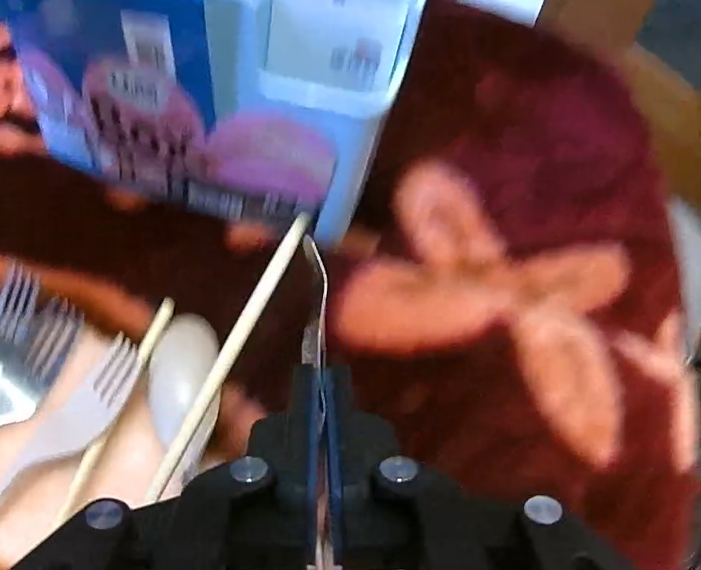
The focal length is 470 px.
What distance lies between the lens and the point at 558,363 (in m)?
0.192

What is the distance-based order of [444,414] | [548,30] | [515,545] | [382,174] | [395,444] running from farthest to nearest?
1. [548,30]
2. [382,174]
3. [444,414]
4. [395,444]
5. [515,545]

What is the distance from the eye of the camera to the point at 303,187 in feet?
0.618

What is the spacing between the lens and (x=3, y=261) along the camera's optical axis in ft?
0.581

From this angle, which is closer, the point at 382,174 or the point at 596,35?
the point at 382,174

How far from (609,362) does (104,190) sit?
10.24 inches

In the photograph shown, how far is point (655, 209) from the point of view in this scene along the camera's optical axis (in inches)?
10.10

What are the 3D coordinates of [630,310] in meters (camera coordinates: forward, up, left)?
(0.231, -0.016, -0.159)

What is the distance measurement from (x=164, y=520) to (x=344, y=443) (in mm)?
38

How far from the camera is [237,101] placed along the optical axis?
0.153 meters

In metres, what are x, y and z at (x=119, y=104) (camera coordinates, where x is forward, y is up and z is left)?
(0.163, 0.073, 0.094)

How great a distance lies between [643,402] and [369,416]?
164 millimetres

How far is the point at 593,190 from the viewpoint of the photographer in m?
0.255

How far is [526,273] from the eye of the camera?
237 millimetres

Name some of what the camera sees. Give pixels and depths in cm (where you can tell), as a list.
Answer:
- utensil box (232, 51): 13.5 cm
- metal spoon (323, 297)
- white spoon (183, 379): 16.2 cm

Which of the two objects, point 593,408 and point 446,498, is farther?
point 593,408

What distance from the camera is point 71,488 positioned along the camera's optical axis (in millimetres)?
137

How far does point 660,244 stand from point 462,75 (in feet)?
0.581
